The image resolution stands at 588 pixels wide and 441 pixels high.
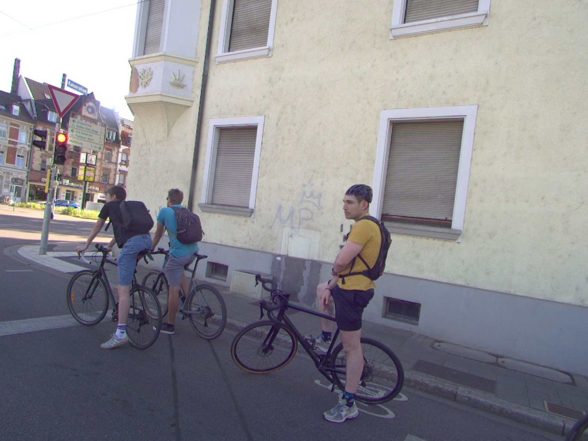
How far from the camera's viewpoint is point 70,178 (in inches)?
2242

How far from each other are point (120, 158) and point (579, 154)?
69.7 metres

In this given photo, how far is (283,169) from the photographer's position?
7845 millimetres

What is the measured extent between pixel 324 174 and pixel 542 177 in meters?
3.44

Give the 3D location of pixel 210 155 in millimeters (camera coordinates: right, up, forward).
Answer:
(-1934, 1447, 8827)

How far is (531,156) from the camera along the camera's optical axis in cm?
585

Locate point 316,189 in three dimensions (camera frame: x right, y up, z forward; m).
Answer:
(0.42, 0.57, 7.47)

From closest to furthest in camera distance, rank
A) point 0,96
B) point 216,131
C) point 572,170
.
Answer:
point 572,170 < point 216,131 < point 0,96

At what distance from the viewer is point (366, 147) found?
23.1 ft

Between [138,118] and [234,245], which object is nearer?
[234,245]

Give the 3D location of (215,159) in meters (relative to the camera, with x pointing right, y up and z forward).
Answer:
(-1.83, 1.35, 8.85)

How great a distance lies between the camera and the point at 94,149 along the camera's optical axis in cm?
1073

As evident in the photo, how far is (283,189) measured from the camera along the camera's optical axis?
7839mm

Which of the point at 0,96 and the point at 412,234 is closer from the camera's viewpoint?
the point at 412,234

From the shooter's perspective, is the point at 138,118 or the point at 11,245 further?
the point at 11,245

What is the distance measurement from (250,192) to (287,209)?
1050mm

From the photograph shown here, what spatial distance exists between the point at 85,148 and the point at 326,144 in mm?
7146

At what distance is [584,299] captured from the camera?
17.8ft

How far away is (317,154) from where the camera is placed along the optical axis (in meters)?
7.49

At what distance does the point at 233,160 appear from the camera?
8.68 m

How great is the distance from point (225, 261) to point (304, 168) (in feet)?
8.51

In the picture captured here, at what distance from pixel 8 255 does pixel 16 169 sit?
5294 centimetres

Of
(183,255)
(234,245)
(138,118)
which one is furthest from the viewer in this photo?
(138,118)
